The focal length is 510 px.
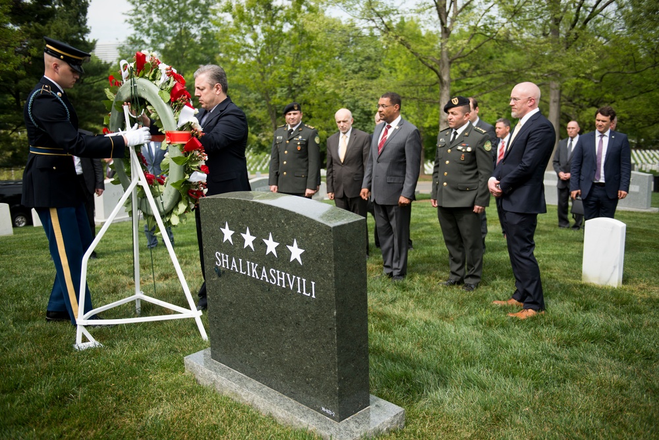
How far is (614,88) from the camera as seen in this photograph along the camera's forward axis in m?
20.3

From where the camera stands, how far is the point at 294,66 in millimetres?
20125

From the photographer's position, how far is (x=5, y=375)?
3.53 meters

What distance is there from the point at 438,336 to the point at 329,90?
49.7ft

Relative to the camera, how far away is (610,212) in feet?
22.8

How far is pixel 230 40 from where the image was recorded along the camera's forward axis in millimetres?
19734

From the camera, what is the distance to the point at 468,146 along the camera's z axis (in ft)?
18.3

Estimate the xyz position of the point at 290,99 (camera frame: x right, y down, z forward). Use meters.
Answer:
(-1.71, -5.24, 22.31)

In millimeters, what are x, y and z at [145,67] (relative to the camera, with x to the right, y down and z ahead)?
(-1524, -1259, 4223)

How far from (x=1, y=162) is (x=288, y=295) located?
2015cm

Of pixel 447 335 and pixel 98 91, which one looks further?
pixel 98 91

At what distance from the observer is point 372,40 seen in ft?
59.0

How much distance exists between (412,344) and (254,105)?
2150 centimetres

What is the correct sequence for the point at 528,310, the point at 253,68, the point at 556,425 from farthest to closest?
the point at 253,68 → the point at 528,310 → the point at 556,425

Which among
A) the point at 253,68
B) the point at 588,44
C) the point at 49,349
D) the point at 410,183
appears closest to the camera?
the point at 49,349

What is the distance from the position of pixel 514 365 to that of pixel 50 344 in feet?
11.7

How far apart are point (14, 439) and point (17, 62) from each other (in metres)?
11.0

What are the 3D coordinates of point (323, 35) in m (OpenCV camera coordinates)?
(-0.18, -5.99, 16.58)

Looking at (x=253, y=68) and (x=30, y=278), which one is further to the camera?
(x=253, y=68)

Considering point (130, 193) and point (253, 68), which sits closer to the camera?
point (130, 193)

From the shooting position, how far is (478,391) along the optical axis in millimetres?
3258

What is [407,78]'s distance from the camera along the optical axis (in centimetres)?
2055

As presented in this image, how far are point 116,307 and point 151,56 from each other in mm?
2485
